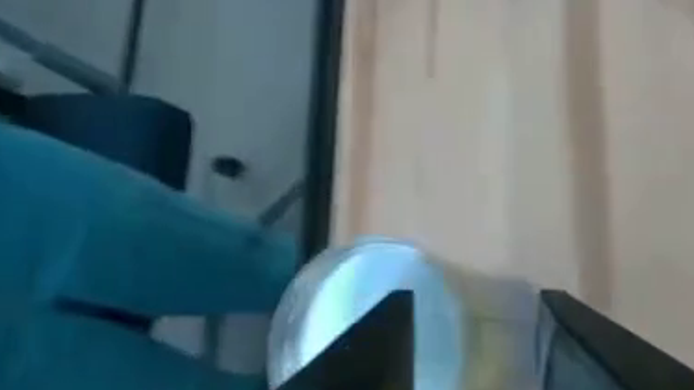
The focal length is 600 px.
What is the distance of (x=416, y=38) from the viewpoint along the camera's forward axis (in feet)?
1.112

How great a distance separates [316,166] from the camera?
357mm

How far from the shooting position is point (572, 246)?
0.253m

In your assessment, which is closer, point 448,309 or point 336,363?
point 336,363

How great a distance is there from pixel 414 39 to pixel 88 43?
2.197 meters

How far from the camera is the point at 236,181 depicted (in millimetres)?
1668

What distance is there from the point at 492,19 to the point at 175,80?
1.774 meters

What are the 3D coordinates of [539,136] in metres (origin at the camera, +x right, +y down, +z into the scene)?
(0.091, -0.028, 0.278)

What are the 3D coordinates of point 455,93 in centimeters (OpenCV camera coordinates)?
(5.8, -5.3, 31.3)

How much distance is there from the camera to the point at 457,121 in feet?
1.008

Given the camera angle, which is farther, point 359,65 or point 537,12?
point 359,65

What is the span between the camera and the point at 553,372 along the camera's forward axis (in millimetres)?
89

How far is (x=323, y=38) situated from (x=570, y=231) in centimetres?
20.2

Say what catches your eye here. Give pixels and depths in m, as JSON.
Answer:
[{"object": "lone can", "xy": [440, 338], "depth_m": 0.173}]

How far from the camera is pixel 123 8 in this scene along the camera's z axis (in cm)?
220.3

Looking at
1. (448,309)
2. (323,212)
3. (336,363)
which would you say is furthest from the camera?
(323,212)

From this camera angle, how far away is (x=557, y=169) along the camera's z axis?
0.267m

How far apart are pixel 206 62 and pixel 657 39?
1.762m
